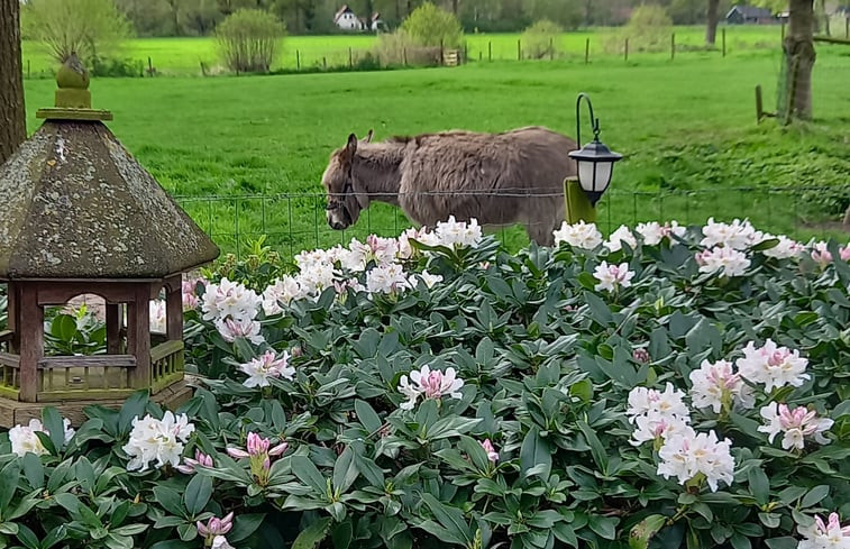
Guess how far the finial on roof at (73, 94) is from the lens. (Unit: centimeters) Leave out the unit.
302.1
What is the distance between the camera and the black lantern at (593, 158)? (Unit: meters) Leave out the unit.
4.833
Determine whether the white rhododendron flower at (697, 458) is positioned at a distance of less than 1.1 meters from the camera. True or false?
False
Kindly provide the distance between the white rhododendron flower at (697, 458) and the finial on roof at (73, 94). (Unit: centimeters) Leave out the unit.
146.1
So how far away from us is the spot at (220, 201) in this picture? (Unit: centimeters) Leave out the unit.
698.3
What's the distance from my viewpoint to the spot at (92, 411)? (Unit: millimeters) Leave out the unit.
2933
